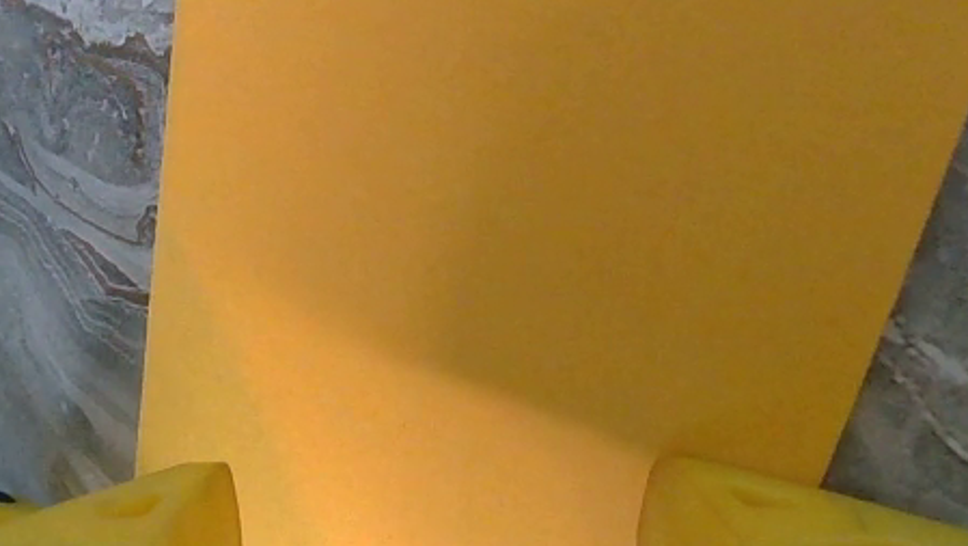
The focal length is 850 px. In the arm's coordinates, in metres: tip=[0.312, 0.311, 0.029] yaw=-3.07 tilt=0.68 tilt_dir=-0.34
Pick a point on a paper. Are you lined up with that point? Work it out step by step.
Paper: pixel (613, 50)
Spot straight below the gripper: (508, 454)
Error right in the image ≈ 0.014 m
Error up in the image ≈ 0.049 m
Image right, in the arm's axes = (cos(yaw), sin(yaw)) = (cos(-3.07), sin(-3.07)) = (-0.997, -0.072)
Image up, in the arm's axes = (-sin(yaw), cos(yaw)) = (0.072, -0.997)
Move = error right × image right + error up × image up = 0.014 × (-0.997, -0.072) + 0.049 × (0.072, -0.997) = (-0.010, -0.050) m
Goal = tip + move = (0.312, 0.311) + (-0.010, -0.050) = (0.302, 0.261) m
Length of the move = √((-0.010)² + (-0.050)²) = 0.051 m
Lined up (within 0.02 m)? 0.051 ≥ 0.02, so no
